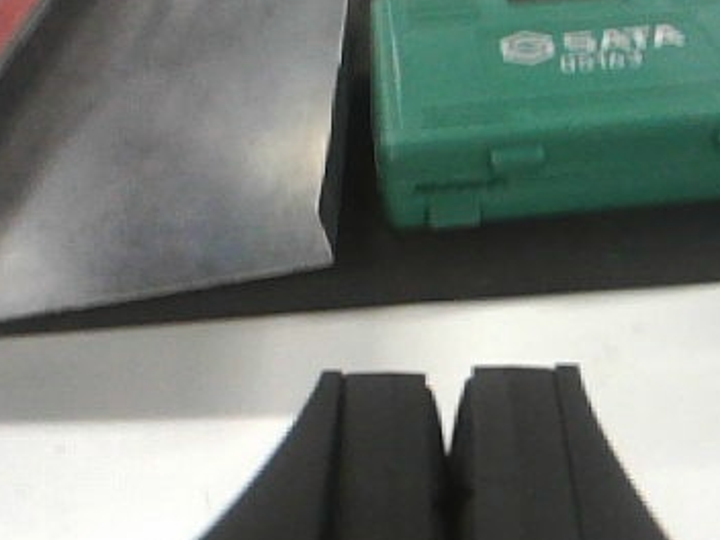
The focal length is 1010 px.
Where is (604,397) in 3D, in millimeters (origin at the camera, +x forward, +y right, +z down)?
(628, 152, 80)

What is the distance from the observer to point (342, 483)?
99 mm

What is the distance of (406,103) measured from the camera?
2.337ft

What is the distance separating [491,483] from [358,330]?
23.89 inches

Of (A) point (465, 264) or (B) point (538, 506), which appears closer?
(B) point (538, 506)

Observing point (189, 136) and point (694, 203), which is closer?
point (694, 203)

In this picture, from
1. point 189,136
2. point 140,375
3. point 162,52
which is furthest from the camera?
point 162,52

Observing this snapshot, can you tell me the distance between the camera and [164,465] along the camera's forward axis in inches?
24.82

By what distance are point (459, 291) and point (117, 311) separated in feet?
0.797

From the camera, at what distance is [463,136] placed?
2.210 feet

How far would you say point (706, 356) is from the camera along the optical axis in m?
0.645

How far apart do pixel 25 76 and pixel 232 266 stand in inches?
15.69

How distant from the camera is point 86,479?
63.0 centimetres

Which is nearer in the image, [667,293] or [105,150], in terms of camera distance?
[667,293]

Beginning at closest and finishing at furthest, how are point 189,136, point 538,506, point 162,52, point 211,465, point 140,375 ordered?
point 538,506, point 211,465, point 140,375, point 189,136, point 162,52

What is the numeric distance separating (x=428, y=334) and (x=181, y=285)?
17.1 cm

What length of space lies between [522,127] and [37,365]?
36.4 cm

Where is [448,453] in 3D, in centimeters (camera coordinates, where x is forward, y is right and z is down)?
(10.8, 0.9, 1.9)

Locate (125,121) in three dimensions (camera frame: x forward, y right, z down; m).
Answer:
(0.835, -0.189, -0.121)

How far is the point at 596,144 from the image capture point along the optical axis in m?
0.672

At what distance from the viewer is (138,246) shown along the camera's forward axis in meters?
0.682

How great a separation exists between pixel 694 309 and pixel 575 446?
0.615 meters

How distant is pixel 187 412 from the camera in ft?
2.172
